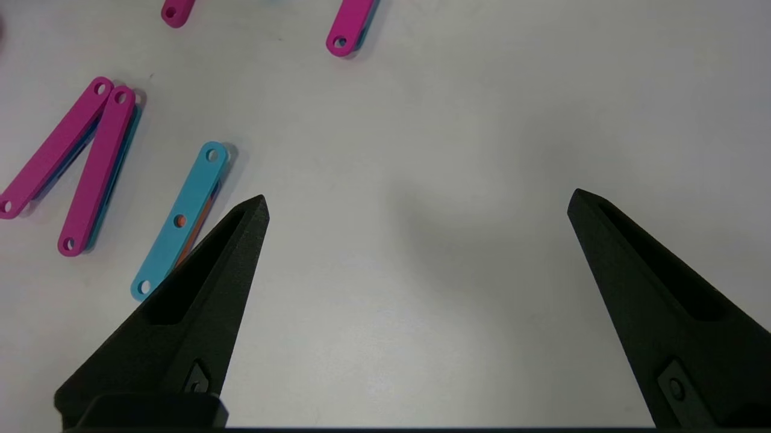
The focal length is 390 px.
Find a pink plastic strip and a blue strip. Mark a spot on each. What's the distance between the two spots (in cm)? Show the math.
Pink plastic strip: at (118, 109), depth ≈ 28.4 cm
Blue strip: at (207, 170), depth ≈ 26.6 cm
Offset across the image ≈ 8.7 cm
Depth offset = 28.4 − 26.6 = 1.8 cm
Distance = √(offset across the image² + depth offset²) = √(8.7² + 1.8²) = 8.9 cm
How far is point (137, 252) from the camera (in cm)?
28.0
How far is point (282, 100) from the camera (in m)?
0.278
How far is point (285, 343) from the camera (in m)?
0.254
